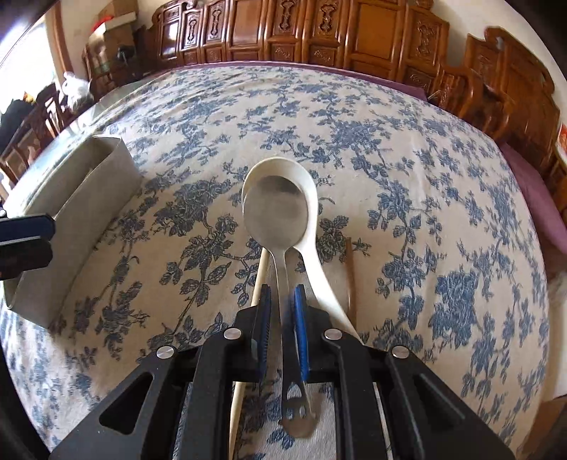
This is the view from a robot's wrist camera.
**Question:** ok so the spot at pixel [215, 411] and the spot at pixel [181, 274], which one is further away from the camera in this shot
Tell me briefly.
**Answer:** Looks like the spot at pixel [181, 274].

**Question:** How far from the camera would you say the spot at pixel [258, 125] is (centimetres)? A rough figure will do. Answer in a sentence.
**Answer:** That's 24 cm.

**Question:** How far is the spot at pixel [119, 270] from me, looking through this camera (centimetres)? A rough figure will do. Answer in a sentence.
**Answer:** I'd say 14 cm.

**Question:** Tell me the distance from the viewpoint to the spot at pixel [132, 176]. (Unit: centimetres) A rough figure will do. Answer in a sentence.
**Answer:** The spot at pixel [132, 176] sits about 18 cm away.

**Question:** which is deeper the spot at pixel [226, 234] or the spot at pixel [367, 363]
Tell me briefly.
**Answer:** The spot at pixel [226, 234], I'd say.

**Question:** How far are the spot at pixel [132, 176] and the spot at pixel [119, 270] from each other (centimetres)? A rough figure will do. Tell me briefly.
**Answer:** About 10 cm, straight-line.

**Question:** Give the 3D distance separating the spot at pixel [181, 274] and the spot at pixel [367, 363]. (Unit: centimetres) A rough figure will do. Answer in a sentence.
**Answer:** My estimate is 13 cm.

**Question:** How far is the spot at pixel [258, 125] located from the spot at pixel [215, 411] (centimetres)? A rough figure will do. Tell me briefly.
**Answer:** 27 cm

